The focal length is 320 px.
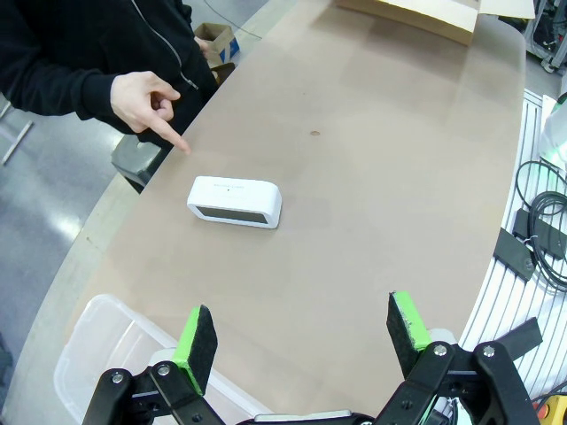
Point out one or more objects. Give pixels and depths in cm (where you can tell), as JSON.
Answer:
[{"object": "plain white rectangular clock", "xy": [236, 202], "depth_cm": 45.0}, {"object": "clear plastic bin", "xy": [106, 350]}]

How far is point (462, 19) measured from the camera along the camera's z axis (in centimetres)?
45.6

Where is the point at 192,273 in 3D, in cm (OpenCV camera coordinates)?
(-14.4, 9.2, 49.7)

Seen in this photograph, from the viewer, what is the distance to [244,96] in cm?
61.1

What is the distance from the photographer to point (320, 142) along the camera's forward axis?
0.543 m

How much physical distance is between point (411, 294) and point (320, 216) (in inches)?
7.22

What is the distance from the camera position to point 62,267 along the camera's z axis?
5.168 ft

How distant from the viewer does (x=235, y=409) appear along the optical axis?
412 mm

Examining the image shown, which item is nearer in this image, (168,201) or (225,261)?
(225,261)

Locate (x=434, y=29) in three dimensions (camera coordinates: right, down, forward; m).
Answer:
(0.350, -0.429, 0.591)

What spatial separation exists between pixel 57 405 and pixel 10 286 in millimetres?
920

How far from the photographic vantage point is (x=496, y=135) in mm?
492

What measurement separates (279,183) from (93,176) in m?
1.741

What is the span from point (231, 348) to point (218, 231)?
18.8cm

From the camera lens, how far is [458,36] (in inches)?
22.32

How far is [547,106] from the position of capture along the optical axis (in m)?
0.633

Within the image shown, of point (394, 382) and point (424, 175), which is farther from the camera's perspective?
point (424, 175)

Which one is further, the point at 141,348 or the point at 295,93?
the point at 295,93
